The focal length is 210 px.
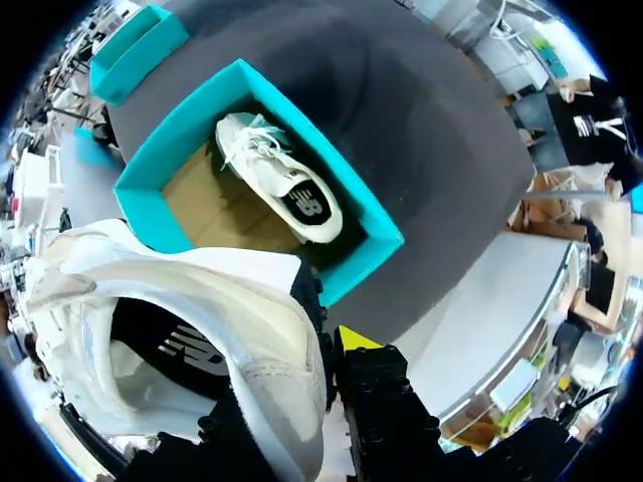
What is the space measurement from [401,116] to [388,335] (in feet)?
1.587

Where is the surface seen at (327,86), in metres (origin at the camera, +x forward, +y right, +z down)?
(0.354, 0.015, -0.333)

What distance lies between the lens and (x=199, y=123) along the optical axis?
285mm

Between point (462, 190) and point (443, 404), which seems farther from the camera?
point (443, 404)

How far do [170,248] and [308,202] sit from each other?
25.5 centimetres

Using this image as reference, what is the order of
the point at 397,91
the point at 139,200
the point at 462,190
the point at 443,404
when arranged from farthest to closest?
the point at 443,404, the point at 462,190, the point at 397,91, the point at 139,200

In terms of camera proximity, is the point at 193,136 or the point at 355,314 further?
the point at 355,314

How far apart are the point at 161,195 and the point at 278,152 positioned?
11.51 inches

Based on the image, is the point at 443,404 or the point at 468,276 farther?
the point at 443,404

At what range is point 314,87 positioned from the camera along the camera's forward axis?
0.354m

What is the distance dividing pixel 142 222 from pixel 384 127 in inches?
19.19

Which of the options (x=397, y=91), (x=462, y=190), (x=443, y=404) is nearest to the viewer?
(x=397, y=91)

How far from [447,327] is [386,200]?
36.1 centimetres

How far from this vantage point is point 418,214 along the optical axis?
40.0 cm

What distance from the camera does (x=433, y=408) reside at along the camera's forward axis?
49.4cm

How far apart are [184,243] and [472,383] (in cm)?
96.7

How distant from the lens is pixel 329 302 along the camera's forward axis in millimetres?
263

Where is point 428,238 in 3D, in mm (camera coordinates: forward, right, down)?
(408, 229, -16)

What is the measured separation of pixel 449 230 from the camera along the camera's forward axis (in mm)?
409

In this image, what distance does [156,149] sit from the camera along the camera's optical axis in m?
0.248

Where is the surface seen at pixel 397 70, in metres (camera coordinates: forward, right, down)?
(0.353, 0.185, -0.419)

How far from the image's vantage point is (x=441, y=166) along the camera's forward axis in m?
0.389

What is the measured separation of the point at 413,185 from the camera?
39.1cm
